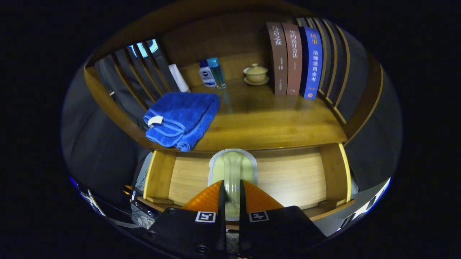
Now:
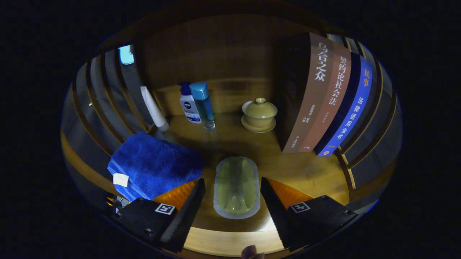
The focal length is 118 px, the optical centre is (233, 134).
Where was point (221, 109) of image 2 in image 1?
[230, 77]
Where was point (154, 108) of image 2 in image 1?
[180, 79]
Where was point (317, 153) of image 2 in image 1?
[303, 95]
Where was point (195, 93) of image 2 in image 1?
[210, 63]
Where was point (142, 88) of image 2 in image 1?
[170, 66]
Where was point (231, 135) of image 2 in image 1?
[238, 90]
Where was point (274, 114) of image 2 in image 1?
[265, 72]
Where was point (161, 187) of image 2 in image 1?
[190, 113]
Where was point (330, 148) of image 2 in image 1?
[311, 90]
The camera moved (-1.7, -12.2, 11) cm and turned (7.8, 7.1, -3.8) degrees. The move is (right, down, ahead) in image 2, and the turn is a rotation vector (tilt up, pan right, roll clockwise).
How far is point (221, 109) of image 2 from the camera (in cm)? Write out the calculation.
Match in image 1: (230, 77)
Lens distortion: too large to triangulate
Depth ≈ 34.6 cm
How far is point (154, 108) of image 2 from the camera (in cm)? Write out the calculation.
Match in image 1: (180, 79)
Lens distortion: too large to triangulate
Depth ≈ 25.9 cm
